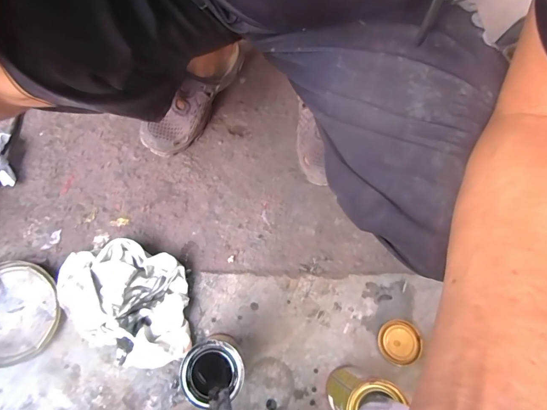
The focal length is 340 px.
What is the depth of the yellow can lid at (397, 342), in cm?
52.3
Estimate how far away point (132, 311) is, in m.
0.492
